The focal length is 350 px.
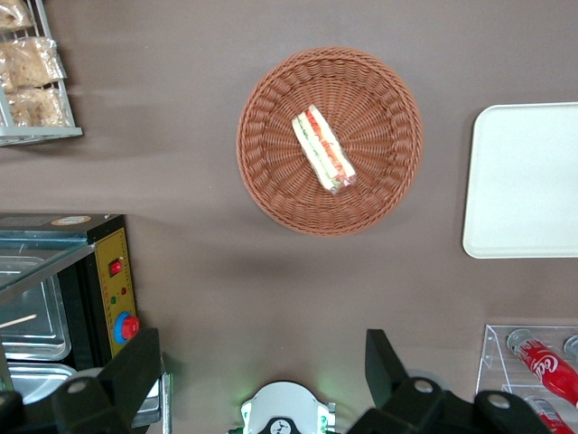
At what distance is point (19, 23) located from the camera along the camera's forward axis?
549 millimetres

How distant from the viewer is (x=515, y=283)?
65.2cm

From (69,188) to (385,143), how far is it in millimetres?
584

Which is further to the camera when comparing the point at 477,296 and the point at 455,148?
the point at 477,296

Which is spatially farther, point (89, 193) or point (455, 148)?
point (89, 193)

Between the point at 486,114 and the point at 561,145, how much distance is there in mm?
139

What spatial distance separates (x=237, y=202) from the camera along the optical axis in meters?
0.65

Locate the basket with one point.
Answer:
(272, 181)

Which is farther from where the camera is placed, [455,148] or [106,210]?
[106,210]

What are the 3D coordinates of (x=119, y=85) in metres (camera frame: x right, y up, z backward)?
(-0.297, 0.236, -0.603)

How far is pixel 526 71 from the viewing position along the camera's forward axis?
0.56m

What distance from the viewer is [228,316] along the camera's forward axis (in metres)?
0.71

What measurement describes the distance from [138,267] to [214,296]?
160 mm

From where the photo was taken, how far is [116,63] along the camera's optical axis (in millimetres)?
594

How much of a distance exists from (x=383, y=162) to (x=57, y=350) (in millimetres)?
664

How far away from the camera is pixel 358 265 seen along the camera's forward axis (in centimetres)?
66.2

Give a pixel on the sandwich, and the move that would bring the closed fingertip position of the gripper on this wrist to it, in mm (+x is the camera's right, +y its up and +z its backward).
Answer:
(324, 149), offset (61, 159, -354)

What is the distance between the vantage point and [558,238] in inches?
24.53

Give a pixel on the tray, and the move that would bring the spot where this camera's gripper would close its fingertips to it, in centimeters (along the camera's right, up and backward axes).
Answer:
(528, 181), offset (42.2, 12.2, -43.8)

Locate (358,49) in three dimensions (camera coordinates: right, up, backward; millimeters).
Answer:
(108, 279, -564)
